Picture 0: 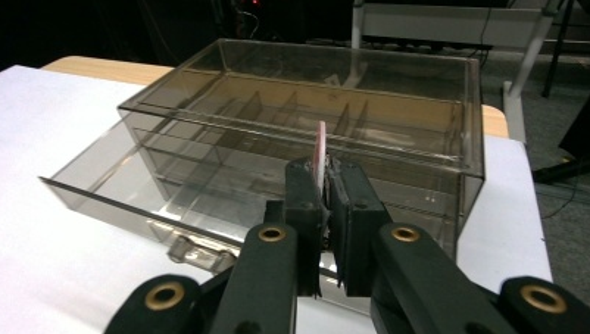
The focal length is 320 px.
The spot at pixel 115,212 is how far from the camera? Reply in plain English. The spot at pixel 115,212 sits 171 mm from the camera.
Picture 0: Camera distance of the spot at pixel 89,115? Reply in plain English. Relative to the camera, the spot at pixel 89,115 sits at a depth of 426 mm.
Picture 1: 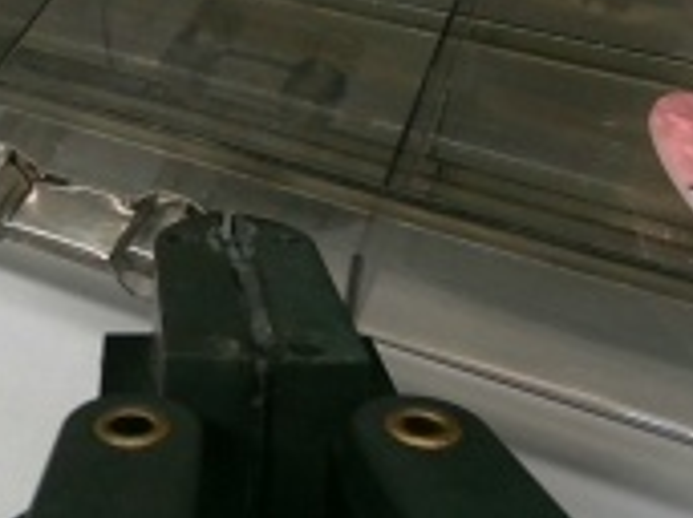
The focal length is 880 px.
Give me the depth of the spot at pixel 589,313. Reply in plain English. Seen from the camera, the spot at pixel 589,313 lies at a depth of 101 mm.
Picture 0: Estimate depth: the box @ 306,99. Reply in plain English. The range from the camera to the box @ 306,99 is 308 mm.
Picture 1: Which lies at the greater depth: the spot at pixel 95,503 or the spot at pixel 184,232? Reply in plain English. Depth comparison of the spot at pixel 95,503 and the spot at pixel 184,232: the farther is the spot at pixel 184,232.
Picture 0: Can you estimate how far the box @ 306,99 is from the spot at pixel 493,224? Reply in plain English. The 3D distance between the spot at pixel 493,224 and the box @ 306,99 comes to 192 mm.
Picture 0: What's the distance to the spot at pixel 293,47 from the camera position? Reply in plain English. The camera is separated from the spot at pixel 293,47 by 286 mm.
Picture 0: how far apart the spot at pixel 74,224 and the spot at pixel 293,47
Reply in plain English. From the spot at pixel 74,224 to the spot at pixel 293,47 it is 253 mm.
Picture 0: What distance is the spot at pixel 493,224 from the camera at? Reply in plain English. The estimated depth of the spot at pixel 493,224 from the camera is 253 mm.
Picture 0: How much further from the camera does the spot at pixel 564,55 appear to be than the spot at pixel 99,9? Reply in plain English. With the spot at pixel 99,9 set to zero depth, the spot at pixel 564,55 sits at 353 mm.
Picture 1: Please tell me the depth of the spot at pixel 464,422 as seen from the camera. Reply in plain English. Seen from the camera, the spot at pixel 464,422 lies at a depth of 77 mm.
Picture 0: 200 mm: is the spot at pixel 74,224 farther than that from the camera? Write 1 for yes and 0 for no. 1
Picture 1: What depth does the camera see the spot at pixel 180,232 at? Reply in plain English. The distance between the lens and the spot at pixel 180,232 is 95 mm.
